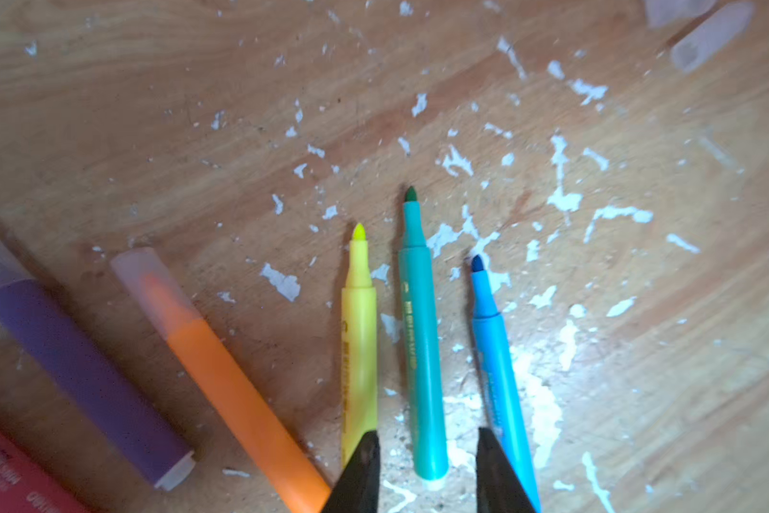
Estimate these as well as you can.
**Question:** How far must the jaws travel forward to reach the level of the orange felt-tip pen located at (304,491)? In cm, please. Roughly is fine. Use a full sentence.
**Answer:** Counting only the direction the gripper points, the orange felt-tip pen located at (304,491) is ahead of the jaw tips by 2 cm.

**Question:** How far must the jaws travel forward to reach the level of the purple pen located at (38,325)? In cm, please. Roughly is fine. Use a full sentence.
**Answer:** Counting only the direction the gripper points, the purple pen located at (38,325) is ahead of the jaw tips by 4 cm.

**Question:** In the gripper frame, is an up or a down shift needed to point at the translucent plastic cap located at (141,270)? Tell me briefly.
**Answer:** Go up.

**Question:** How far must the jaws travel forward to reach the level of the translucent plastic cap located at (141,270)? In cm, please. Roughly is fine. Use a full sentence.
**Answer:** Counting only the direction the gripper points, the translucent plastic cap located at (141,270) is ahead of the jaw tips by 5 cm.

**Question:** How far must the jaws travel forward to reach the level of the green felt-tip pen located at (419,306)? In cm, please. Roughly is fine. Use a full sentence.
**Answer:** Counting only the direction the gripper points, the green felt-tip pen located at (419,306) is ahead of the jaw tips by 6 cm.

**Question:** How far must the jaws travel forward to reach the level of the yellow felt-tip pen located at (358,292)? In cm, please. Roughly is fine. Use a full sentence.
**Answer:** Counting only the direction the gripper points, the yellow felt-tip pen located at (358,292) is ahead of the jaw tips by 6 cm.

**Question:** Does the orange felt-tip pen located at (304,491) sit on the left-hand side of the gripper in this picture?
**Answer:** yes

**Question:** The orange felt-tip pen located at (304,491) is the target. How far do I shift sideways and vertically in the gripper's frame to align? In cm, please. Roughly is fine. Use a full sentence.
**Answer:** It's 5 cm left and 5 cm down in the gripper's frame.

